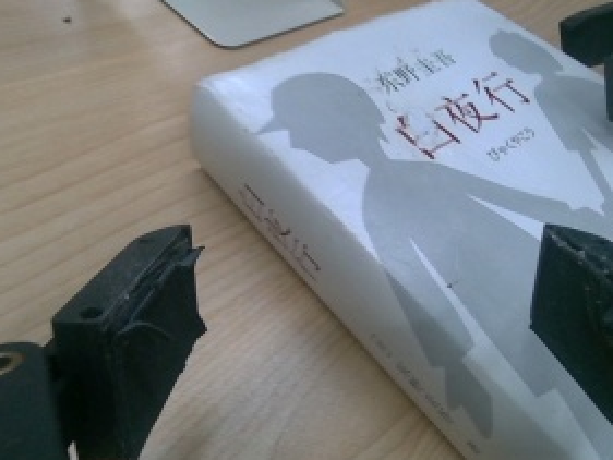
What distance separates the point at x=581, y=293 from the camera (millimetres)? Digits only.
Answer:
79
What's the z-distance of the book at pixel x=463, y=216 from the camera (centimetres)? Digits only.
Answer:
13.4
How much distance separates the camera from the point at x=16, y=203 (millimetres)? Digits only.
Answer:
162
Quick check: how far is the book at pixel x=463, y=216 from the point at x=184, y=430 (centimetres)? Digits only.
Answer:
9.7
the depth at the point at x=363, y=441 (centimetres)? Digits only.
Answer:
13.2
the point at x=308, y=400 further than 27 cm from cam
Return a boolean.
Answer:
False
